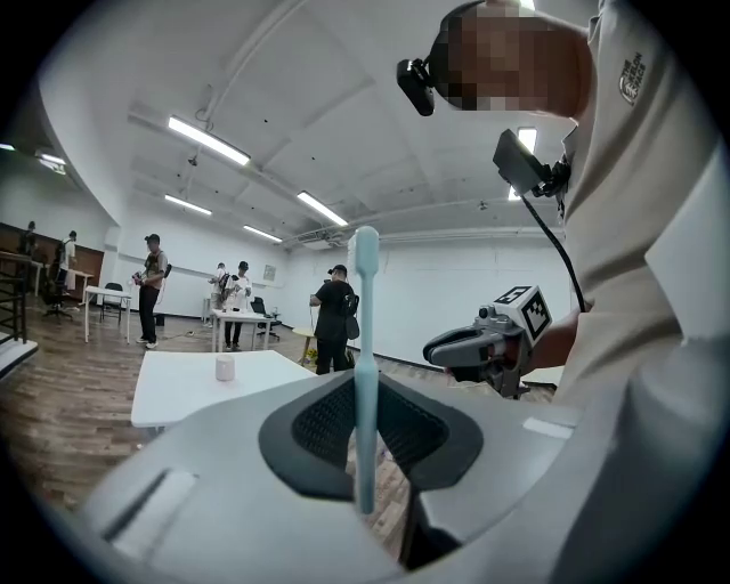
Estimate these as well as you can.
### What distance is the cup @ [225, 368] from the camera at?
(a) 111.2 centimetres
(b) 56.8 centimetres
b

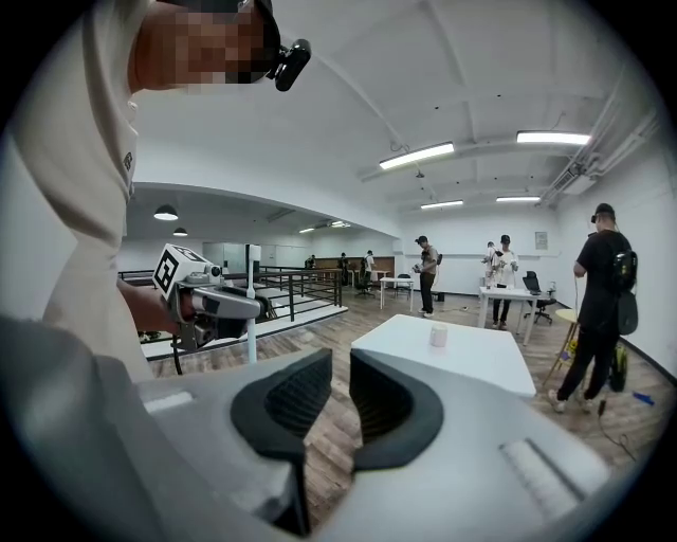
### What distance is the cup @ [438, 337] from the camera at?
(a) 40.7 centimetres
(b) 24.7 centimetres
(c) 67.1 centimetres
c

